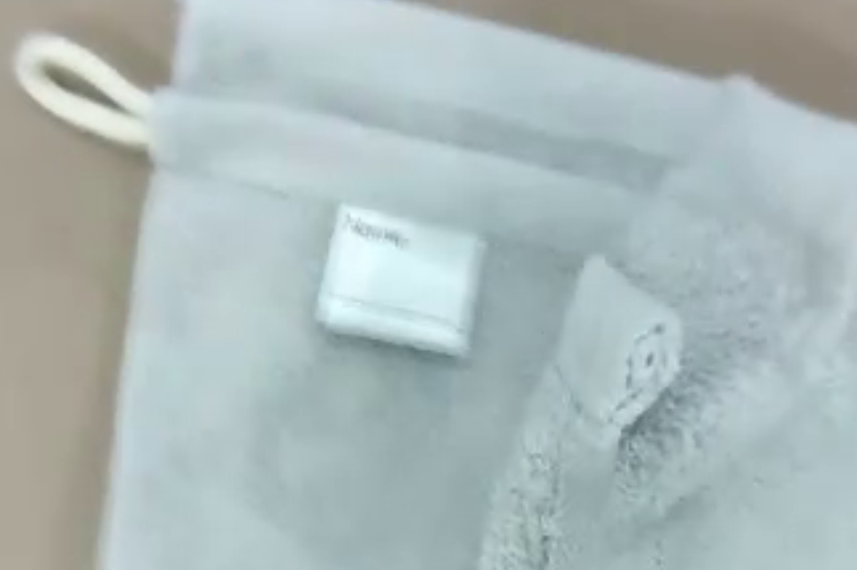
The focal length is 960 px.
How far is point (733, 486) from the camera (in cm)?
21.4
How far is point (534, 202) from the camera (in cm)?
20.7
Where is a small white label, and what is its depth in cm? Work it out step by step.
Location: (401, 279)
Endpoints: (327, 266), (476, 295)
Size in pixels = √((476 - 327)² + (295 - 266)²) = 152 px
Physical size ≈ 3.3 cm
Distance = focal length × physical size / size in pixels = 960 × 3.3 / 152 = 20.8 cm
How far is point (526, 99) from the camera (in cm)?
20.1
